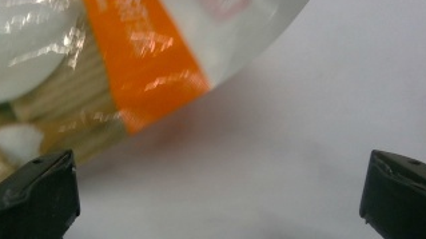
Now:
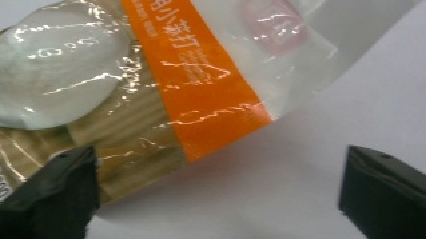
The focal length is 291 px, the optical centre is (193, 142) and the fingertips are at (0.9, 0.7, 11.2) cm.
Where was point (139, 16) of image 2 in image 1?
out of view
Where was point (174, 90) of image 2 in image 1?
[118, 62]
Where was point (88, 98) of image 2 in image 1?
[32, 73]
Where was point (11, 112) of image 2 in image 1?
out of view
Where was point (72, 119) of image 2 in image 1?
[16, 96]
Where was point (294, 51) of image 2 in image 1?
[237, 16]
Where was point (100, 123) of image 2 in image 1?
[44, 99]
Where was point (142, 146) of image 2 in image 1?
[83, 120]
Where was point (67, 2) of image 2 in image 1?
out of view
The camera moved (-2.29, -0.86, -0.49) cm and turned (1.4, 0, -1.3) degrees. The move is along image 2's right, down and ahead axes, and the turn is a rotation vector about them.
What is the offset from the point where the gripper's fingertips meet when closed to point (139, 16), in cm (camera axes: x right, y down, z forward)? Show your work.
In image 1: out of view, so can't triangulate
Depth ≈ 15.3 cm
Right of the camera = (x − centre x) × depth / focal length = (139 − 193) × 15.3 / 291 = -2.8 cm
Down from the camera = (y − centre y) × depth / focal length = (16 − 142) × 15.3 / 291 = -6.6 cm
From the fingertips = (right, down, depth) − fingertips = (-2.8, -6.6, 15.3) − (0.9, 0.7, 11.2) = (-3.7, -7.3, 4.1) cm
Between the fingers? no
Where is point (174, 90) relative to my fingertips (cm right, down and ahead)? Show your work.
In image 1: (118, 62)
Lens distortion: small
Without the rotation = (118, 62) rotated by (-1.4, 0, 1.3) degrees = (120, 68)
Disparity in x = 120 − 174 = -54 px
Pixels from centre = 120 − 193 = -73 px
Depth = (focal length × move right − pixels from centre × move ahead) / disparity = (291 × (-2.29) − (-73) × (-0.49)) / (-54) = (-666.39 − 35.77) / (-54) = -702.16 / (-54) = 13.0 cm
Right of the camera = (x − centre x) × depth / focal length = (174 − 193) × 13.0 / 291 = -0.8 cm
Down from the camera = (y − centre y) × depth / focal length = (90 − 142) × 13.0 / 291 = -2.3 cm
From the fingertips = (right, down, depth) − fingertips = (-0.8, -2.3, 13.0) − (0.9, 0.7, 11.2) = (-1.7, -3.0, 1.8) cm
Between the fingers? no
